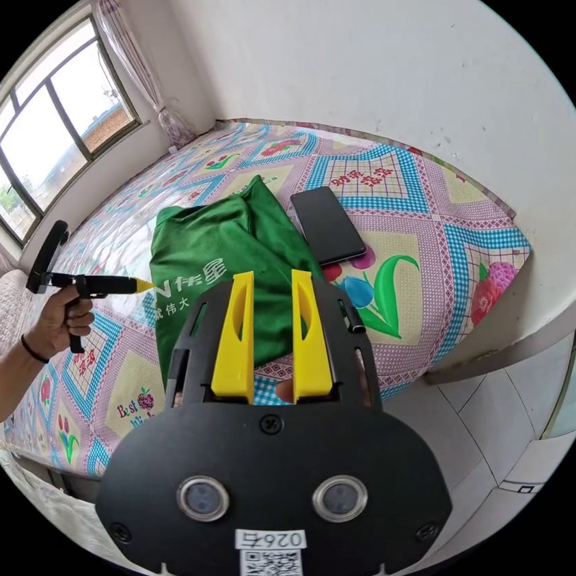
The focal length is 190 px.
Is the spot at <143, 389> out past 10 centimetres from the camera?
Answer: yes
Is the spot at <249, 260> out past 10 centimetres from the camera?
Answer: yes
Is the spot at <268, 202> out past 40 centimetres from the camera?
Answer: no
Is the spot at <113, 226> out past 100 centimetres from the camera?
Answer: no
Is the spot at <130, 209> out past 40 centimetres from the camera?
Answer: yes
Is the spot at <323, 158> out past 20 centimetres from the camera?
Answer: yes
